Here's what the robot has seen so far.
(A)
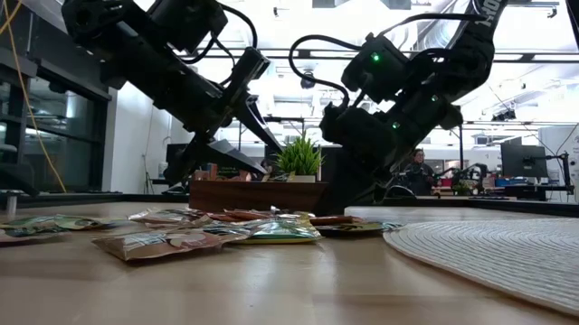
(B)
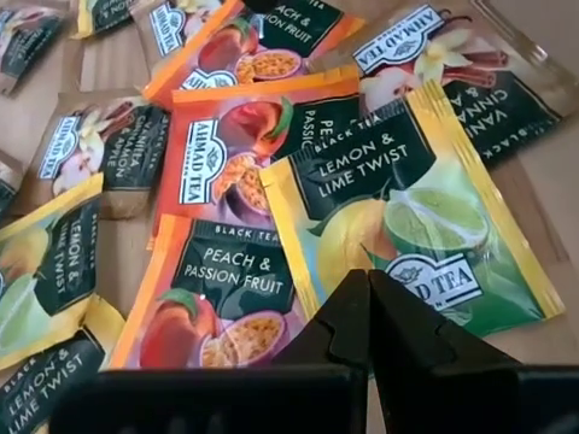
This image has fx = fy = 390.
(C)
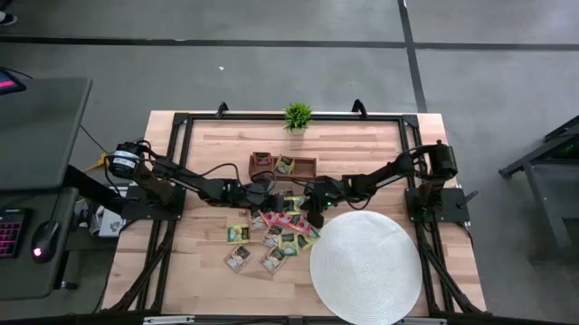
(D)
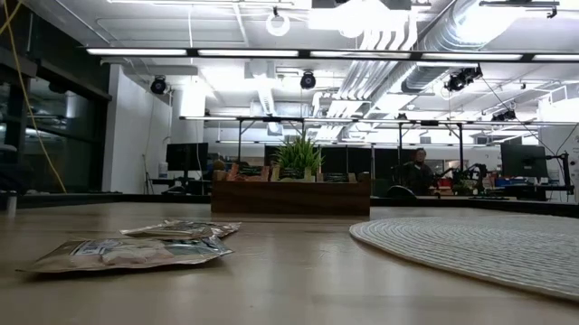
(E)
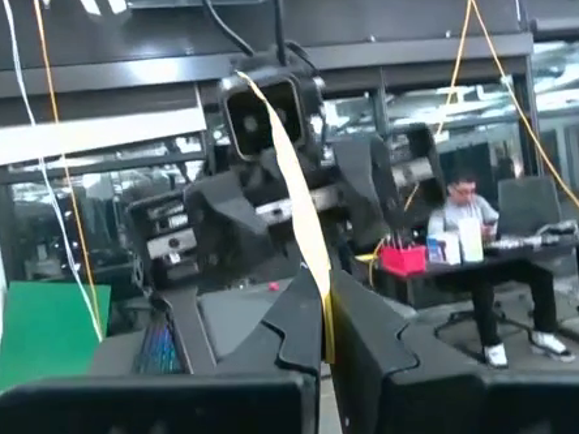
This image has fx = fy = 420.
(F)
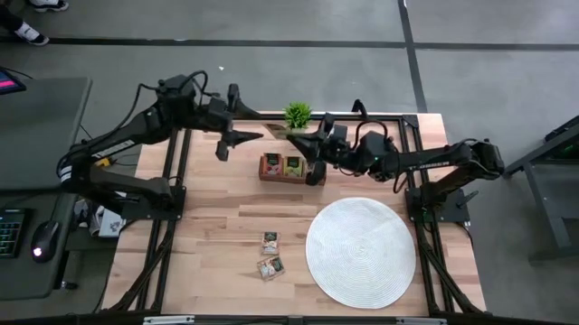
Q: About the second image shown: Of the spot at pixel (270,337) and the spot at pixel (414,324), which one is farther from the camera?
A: The spot at pixel (270,337) is deeper.
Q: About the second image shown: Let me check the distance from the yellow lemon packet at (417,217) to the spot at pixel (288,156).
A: roughly 49 mm
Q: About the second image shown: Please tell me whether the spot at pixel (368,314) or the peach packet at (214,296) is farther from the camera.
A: I think the peach packet at (214,296).
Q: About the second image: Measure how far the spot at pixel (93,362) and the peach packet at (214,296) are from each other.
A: About 47 mm apart.
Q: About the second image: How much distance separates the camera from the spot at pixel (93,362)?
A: Depth: 133 mm.
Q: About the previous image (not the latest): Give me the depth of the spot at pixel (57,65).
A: Depth: 3207 mm.
